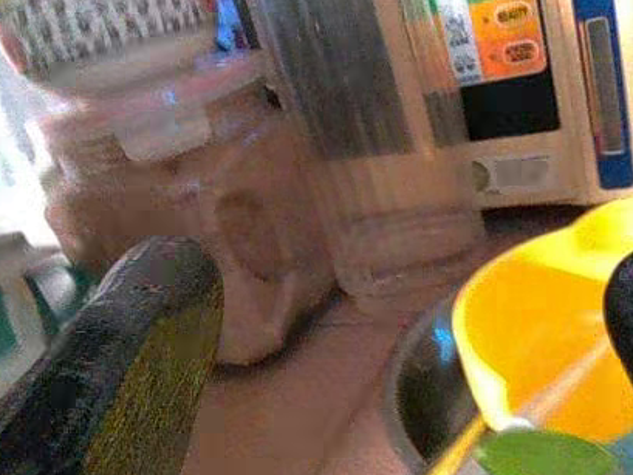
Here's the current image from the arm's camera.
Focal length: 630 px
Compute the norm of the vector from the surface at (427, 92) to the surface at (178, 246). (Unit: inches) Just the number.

9.9

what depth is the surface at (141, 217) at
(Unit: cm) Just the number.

29.3

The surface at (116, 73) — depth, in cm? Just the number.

27.9

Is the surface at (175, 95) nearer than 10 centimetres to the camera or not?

no

